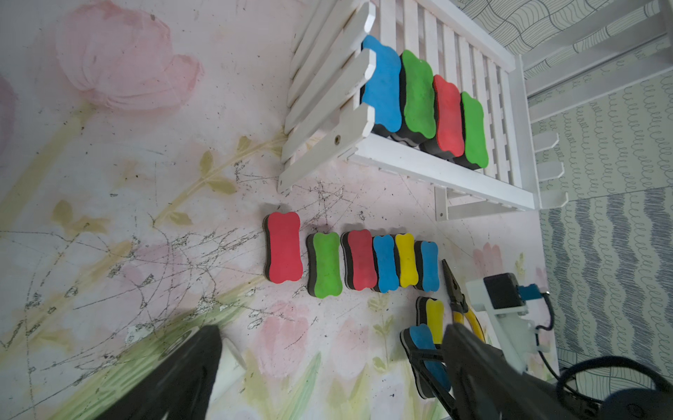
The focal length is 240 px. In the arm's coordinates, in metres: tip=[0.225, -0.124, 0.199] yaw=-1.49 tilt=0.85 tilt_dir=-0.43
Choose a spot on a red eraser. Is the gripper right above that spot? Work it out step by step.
Red eraser: at (284, 268)
Where the gripper would land: (248, 295)
Gap right in the picture ≈ 0.030 m
Gap up in the picture ≈ 0.026 m
Picture right, in the arm's axes = (cos(yaw), sin(yaw)) = (cos(-1.49), sin(-1.49)) = (0.081, -0.997)
Picture up, in the arm's axes = (-sin(yaw), cos(yaw)) = (0.997, 0.081)
Move = gap right * picture right + gap up * picture up = 0.030 * (0.081, -0.997) + 0.026 * (0.997, 0.081) = (0.028, -0.028) m
New position = tip + move = (0.225, -0.124) + (0.028, -0.028) = (0.253, -0.152) m
Distance to move = sqrt(0.028^2 + (-0.028)^2) = 0.040 m
Lined up (within 0.02 m)? 0.040 >= 0.02, so no
